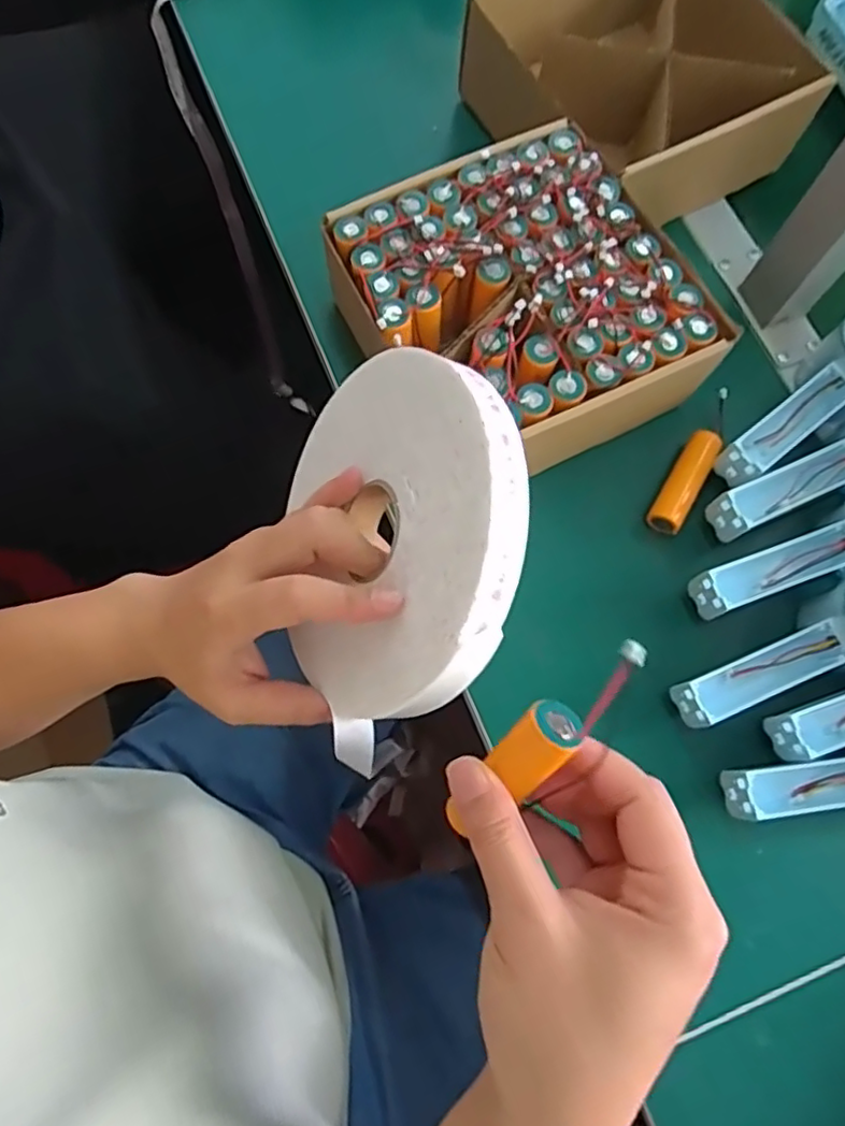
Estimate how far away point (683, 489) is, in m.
0.425
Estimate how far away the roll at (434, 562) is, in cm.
29.4
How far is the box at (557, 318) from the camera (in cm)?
42.6
